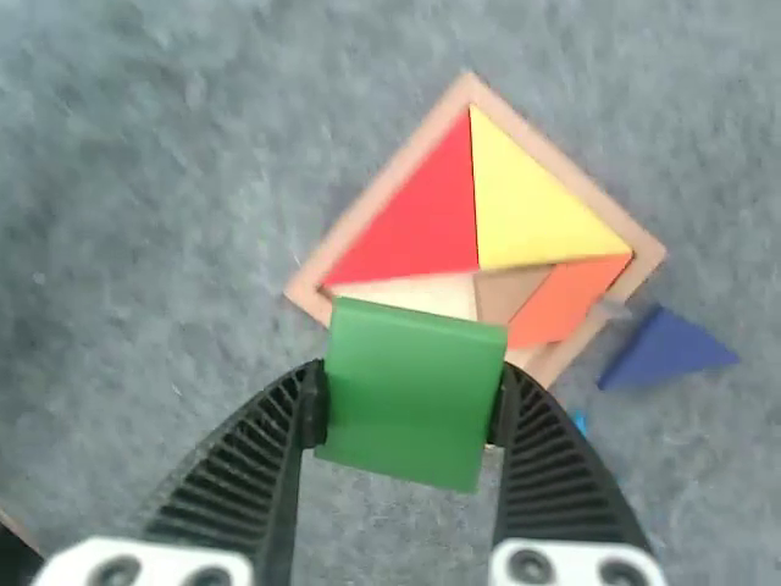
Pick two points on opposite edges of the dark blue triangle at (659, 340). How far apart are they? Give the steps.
Real size ~ 3.9 cm
Edge pixels: (650, 307), (670, 380)
Size in pixels = sqrt((670 - 650)**2 + (380 - 307)**2) = 76 px
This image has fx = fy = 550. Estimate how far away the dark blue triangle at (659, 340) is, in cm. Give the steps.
Depth = focal length * real size / size in pixels = 550 * 3.9 / 76 = 28.2 cm
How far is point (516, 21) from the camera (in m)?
0.240
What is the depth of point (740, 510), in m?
0.288
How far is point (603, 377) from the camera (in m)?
0.269
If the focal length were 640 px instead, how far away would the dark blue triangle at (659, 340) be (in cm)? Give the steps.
Depth = focal length * real size / size in pixels = 640 * 3.9 / 76 = 32.8 cm
